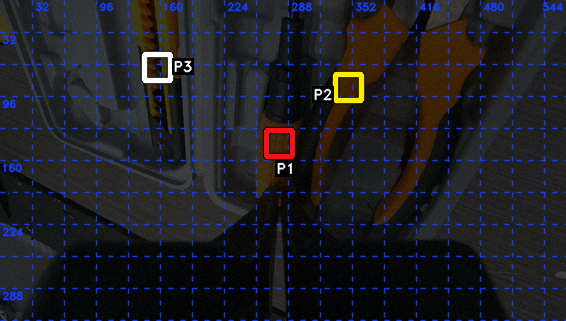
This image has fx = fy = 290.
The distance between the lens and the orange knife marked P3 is 14.5cm.
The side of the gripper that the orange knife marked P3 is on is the left.
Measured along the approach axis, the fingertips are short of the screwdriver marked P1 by 0.6cm.
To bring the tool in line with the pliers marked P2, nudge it right.
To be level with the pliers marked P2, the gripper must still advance 0.9cm.
